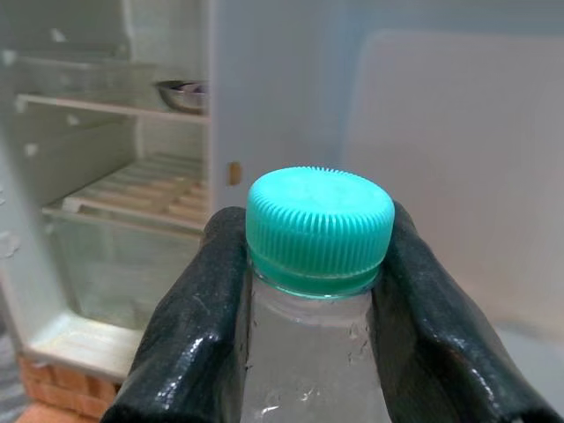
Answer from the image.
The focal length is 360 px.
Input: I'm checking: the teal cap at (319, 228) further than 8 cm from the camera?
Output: no
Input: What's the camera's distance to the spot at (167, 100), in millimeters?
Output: 465 mm
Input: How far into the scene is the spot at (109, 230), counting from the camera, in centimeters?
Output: 55.3 cm
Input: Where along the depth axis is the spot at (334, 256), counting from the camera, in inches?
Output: 2.5 in
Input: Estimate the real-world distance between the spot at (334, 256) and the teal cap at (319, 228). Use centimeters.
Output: 0.6 cm
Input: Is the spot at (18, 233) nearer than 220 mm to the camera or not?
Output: no
